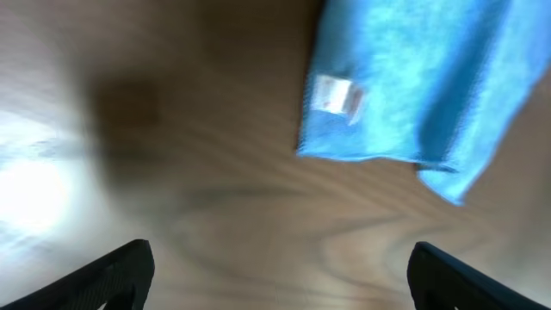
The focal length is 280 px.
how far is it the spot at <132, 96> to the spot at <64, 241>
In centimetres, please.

7.8

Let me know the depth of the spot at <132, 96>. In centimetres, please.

12.9

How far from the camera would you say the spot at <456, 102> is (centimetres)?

20.6

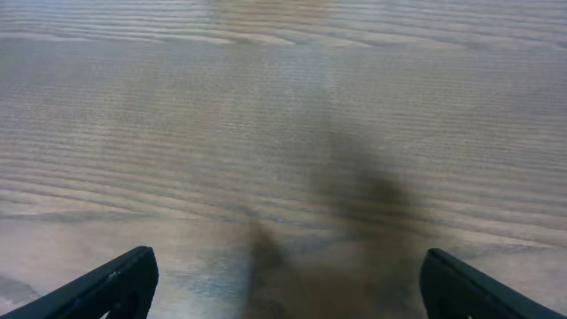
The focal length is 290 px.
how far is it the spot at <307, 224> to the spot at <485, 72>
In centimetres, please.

20.7

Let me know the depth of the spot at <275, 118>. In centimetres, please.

23.7

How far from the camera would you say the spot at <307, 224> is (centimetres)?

19.1

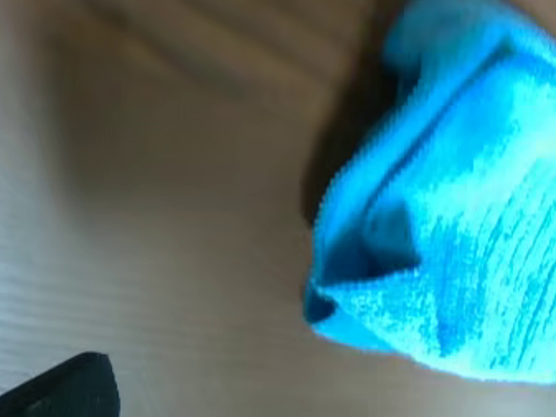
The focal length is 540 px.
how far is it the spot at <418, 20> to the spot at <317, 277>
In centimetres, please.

9.7

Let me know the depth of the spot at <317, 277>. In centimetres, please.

17.7

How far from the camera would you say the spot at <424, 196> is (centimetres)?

18.1

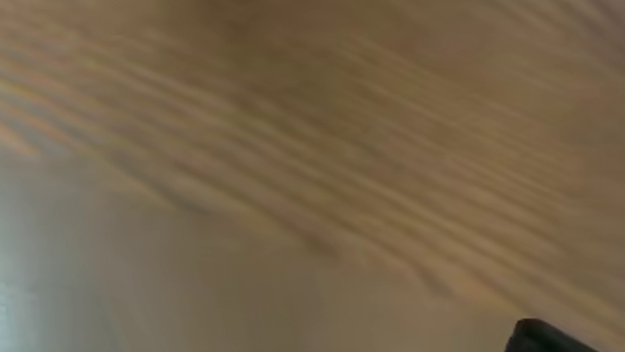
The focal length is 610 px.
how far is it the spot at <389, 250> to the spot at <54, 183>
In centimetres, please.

21.2

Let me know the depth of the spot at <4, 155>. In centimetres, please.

30.7

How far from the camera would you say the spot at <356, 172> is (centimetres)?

39.0

